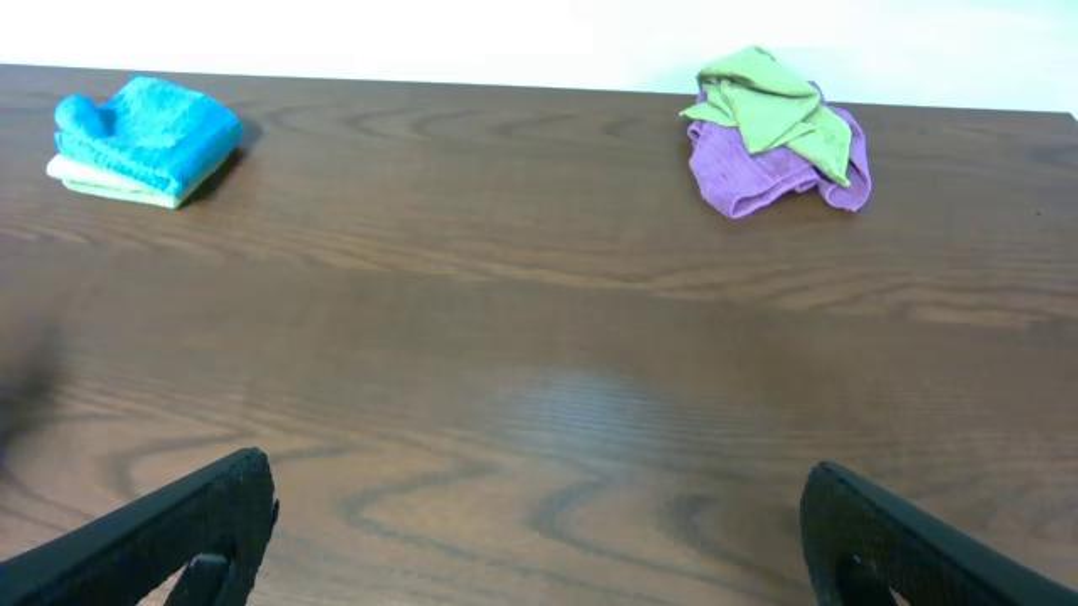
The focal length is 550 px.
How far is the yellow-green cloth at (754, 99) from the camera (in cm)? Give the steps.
Physical size ~ 18.8 cm
Opposite edges: (702, 71), (847, 150)
Size in pixels = sqrt((847 - 702)**2 + (150 - 71)**2) = 165 px
Depth = focal length * physical size / size in pixels = 550 * 18.8 / 165 = 62.7 cm
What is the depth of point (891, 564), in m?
0.072
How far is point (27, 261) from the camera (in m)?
0.564
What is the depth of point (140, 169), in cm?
57.5
